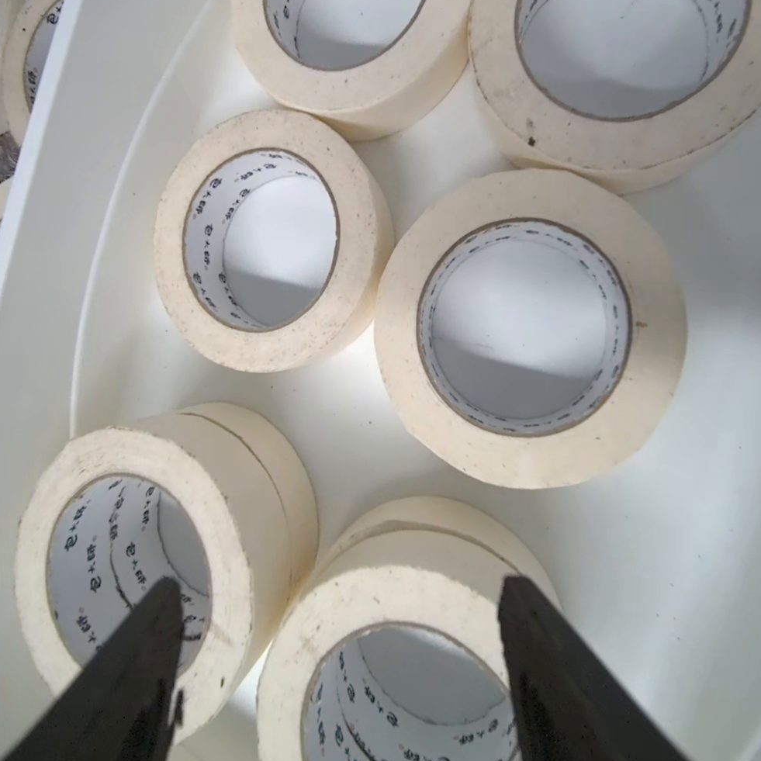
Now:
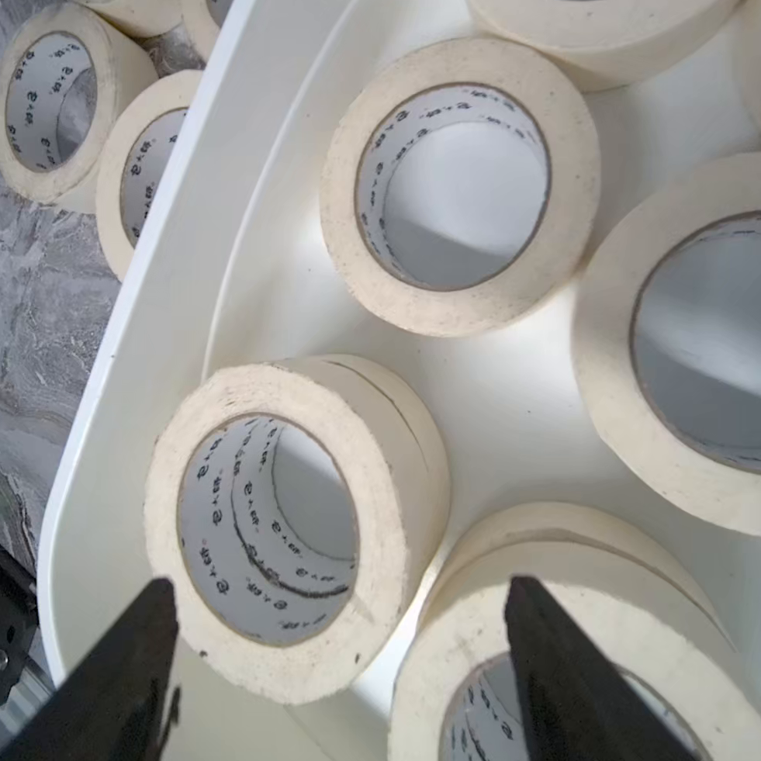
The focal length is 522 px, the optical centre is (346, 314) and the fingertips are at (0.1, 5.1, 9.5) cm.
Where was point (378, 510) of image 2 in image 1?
[221, 539]
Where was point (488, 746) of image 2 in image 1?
[368, 737]
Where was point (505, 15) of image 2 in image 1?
[282, 88]
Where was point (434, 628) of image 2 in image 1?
[282, 635]
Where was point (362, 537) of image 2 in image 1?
[212, 568]
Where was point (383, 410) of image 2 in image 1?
[227, 448]
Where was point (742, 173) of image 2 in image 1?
[476, 194]
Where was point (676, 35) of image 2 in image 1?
[415, 90]
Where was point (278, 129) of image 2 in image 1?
[104, 209]
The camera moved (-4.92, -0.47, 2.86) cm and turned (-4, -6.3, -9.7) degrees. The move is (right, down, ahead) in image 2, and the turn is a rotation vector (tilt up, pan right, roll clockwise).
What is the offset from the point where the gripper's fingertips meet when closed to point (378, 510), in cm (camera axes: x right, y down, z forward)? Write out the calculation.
Match in image 1: (221, 539)
Lens distortion: small
Without the rotation = (221, 539) rotated by (4, 6.3, 9.7) degrees = (251, 474)
Parallax in x = 251 - 378 = -127 px
Pixels from centre = 251 - 346 = -95 px
Depth = (focal length * move right - pixels from centre * move ahead) / parallax = (522 * (-4.92) - (-95) * 2.86) / (-127) = (-2568.24 - (-271.7)) / (-127) = -2296.54 / (-127) = 18.1 cm
Right of the camera: about 1.1 cm
Down from the camera: about 6.3 cm
From the fingertips = (right, down, depth) - fingertips = (1.1, 6.3, 18.1) - (0.1, 5.1, 9.5) = (1.0, 1.2, 8.6) cm
Would the fingertips close on that exact spot? no
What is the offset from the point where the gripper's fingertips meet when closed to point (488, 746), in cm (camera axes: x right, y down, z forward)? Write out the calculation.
Match in image 1: (368, 737)
Lens distortion: small
Without the rotation = (368, 737) rotated by (4, 6.3, 9.7) degrees = (358, 684)
Parallax in x = 358 - 488 = -130 px
Pixels from centre = 358 - 346 = 12 px
Depth = (focal length * move right - pixels from centre * move ahead) / parallax = (522 * (-4.92) - 12 * 2.86) / (-130) = (-2568.24 - 34.32) / (-130) = -2602.56 / (-130) = 20.0 cm
Right of the camera: about 5.5 cm
Down from the camera: about 15.5 cm
From the fingertips = (right, down, depth) - fingertips = (5.5, 15.5, 20.0) - (0.1, 5.1, 9.5) = (5.4, 10.4, 10.5) cm
Would the fingertips close on that exact spot? no
